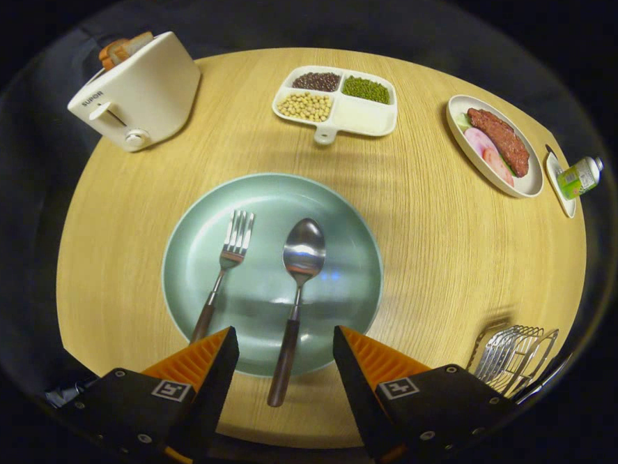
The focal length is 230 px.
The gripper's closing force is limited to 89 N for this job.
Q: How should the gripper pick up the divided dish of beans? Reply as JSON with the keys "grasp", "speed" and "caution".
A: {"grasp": "hold it firmly by the rim or the short handle", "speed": "slow", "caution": "keep it level so the beans don't spill"}
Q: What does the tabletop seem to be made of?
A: Wood, or a wood-look surface.
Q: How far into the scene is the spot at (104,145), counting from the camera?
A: Approximately 0.293 meters.
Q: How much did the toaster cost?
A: Can't tell from the photo.
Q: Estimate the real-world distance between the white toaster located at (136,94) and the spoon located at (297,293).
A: Approximately 0.323 meters.
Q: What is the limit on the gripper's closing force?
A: The closing force is limited to 89 N.
